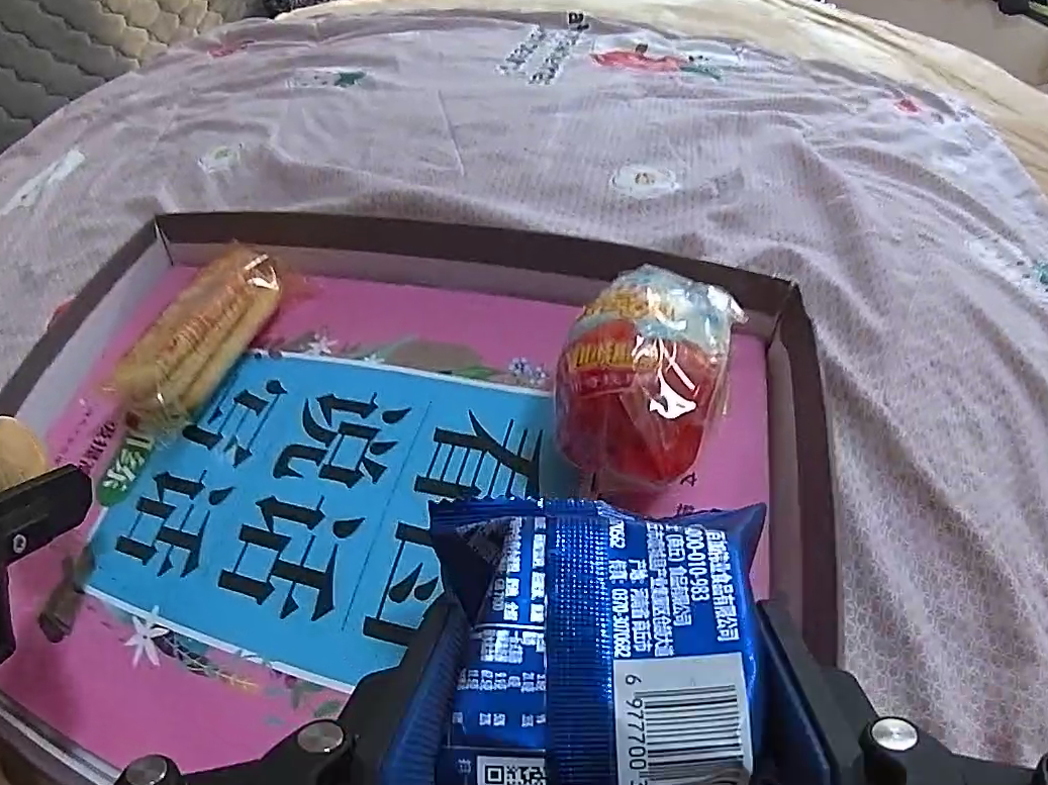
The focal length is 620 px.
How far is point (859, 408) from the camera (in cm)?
22.3
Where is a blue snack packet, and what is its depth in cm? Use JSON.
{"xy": [616, 659], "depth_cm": 9.7}
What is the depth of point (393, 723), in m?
0.075
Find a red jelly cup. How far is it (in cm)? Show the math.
Location: (647, 386)
Edges: (559, 357), (722, 410)
Span in pixels = √((722 - 559)² + (410 - 357)²) = 171 px
Real span ≈ 4.8 cm
Depth = focal length · real span / span in pixels = 620 · 4.8 / 171 = 17.4 cm
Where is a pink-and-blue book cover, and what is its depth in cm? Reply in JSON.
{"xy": [283, 517], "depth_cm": 17.6}
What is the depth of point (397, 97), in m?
0.368
